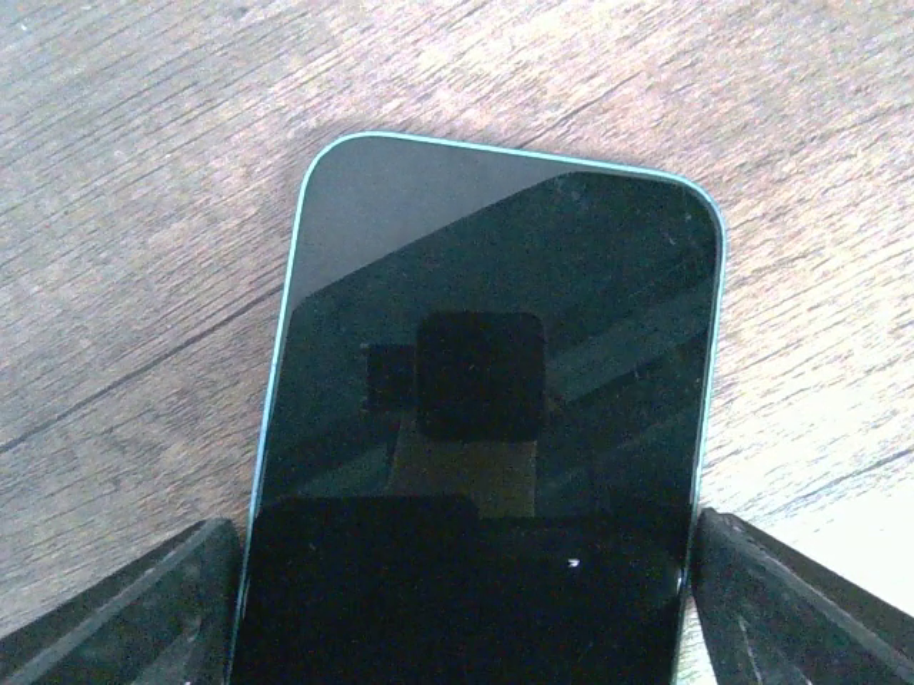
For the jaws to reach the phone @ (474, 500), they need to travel 0 centimeters right, 1 centimeter up and 0 centimeters forward.
